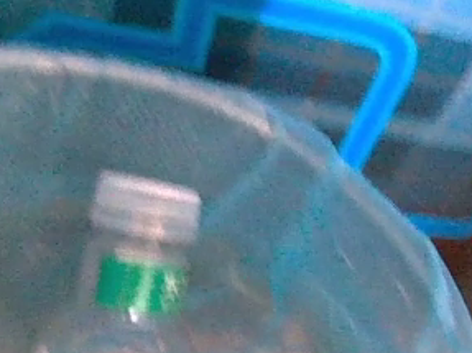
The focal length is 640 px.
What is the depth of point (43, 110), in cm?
23.6
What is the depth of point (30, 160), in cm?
24.7
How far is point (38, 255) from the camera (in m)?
0.274
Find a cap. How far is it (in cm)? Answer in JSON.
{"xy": [138, 207], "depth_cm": 23.2}
